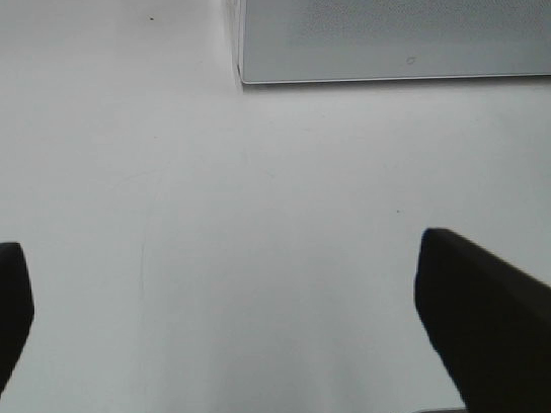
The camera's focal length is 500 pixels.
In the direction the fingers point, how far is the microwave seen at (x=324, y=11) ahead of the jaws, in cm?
Approx. 40 cm.
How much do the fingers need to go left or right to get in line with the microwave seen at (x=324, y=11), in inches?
Right 4 in.
